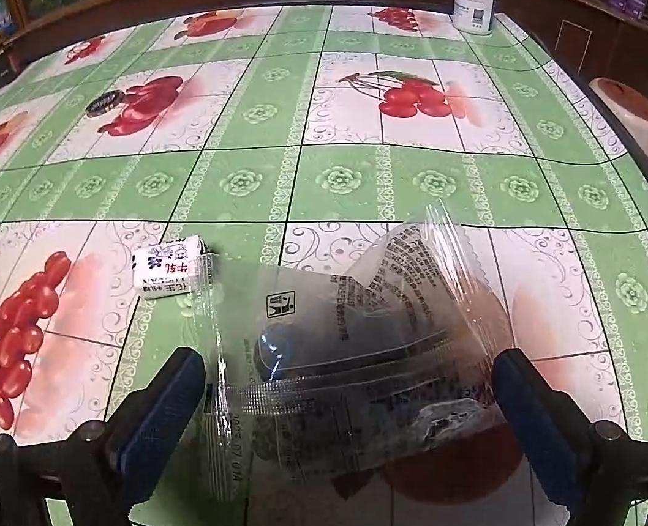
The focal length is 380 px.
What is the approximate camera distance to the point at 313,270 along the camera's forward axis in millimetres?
156

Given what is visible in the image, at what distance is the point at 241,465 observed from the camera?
0.111 meters

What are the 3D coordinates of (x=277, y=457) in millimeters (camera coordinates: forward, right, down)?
(112, -16, 64)

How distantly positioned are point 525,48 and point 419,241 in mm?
293

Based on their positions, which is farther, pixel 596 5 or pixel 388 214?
pixel 596 5

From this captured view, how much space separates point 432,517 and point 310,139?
0.196 m

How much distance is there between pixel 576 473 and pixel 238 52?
0.367 meters

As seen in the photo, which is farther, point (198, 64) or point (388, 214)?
point (198, 64)

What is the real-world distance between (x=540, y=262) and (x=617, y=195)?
3.61 inches

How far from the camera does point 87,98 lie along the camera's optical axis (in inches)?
11.06

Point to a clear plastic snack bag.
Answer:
(354, 358)

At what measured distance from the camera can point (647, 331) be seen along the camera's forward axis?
126 mm

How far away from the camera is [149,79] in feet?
0.937

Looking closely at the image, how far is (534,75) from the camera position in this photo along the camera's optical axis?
0.266 meters

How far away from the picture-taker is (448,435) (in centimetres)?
11.2

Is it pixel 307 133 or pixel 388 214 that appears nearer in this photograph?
pixel 388 214

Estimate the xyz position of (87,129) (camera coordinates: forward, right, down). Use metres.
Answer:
(0.244, -0.191, -0.104)

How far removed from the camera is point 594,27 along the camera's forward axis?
753mm
